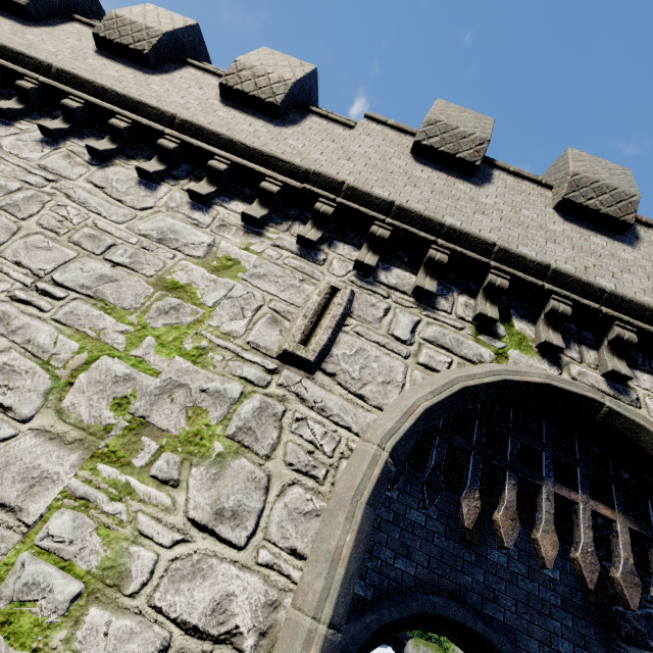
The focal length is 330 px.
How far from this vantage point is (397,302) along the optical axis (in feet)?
16.2

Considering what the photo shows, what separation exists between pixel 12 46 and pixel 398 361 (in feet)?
30.4

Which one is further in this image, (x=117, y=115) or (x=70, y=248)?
(x=117, y=115)

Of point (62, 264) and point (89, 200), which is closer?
point (62, 264)

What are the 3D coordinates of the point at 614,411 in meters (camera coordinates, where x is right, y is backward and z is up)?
(3.72, -4.22, -1.10)

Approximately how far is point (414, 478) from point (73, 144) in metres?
8.57

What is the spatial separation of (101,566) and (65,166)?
5910 mm

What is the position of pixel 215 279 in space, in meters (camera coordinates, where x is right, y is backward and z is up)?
(-1.57, -4.63, 0.67)

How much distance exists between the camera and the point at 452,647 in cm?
1238

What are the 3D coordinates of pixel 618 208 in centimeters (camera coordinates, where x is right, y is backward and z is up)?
(547, -611, 220)

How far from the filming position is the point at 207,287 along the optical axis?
453 cm

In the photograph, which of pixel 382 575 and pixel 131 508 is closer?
pixel 131 508

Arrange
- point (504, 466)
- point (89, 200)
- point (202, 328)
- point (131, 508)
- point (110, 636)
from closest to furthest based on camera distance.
point (110, 636) < point (131, 508) < point (202, 328) < point (504, 466) < point (89, 200)

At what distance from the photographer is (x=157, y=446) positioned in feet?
10.7

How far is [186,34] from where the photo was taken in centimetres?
726

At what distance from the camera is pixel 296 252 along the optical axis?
17.0 feet

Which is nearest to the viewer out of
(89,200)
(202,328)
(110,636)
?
(110,636)

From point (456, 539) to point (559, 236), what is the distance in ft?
18.4

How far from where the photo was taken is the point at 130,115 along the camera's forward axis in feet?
19.1

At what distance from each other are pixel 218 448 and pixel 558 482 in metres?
5.80

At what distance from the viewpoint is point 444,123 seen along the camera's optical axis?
6.54 meters

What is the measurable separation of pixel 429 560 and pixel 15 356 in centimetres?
638

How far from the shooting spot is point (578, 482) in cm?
448
